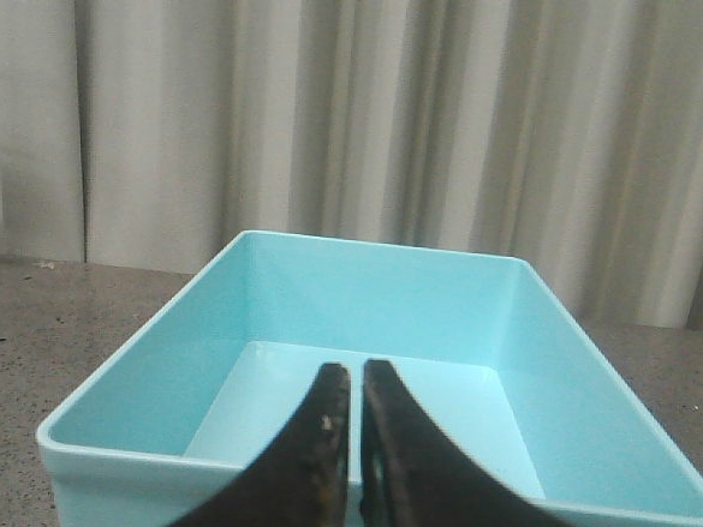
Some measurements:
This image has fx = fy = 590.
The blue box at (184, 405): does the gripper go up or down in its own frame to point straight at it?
down

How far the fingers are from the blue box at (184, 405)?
26.8 centimetres

